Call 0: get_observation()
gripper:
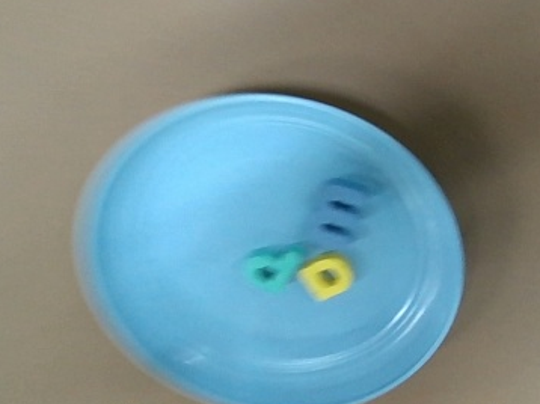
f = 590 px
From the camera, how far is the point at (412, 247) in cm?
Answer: 30.9 cm
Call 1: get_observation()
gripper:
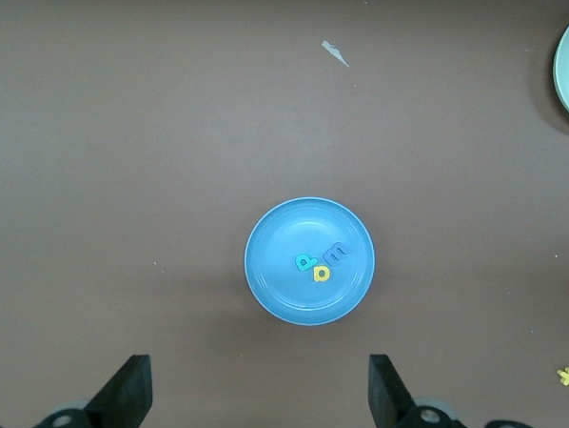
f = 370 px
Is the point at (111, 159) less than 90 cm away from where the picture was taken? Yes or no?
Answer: yes
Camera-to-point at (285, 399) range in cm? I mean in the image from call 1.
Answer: 59.2 cm
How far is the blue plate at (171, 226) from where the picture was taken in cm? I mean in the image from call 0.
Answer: 33.1 cm
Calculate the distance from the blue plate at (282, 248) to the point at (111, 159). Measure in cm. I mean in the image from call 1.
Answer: 29.7 cm
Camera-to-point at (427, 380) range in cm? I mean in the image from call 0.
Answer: 35.9 cm
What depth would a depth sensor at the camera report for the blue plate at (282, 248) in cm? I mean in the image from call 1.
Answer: 57.4 cm
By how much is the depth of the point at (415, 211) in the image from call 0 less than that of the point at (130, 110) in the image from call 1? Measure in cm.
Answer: 26.9 cm
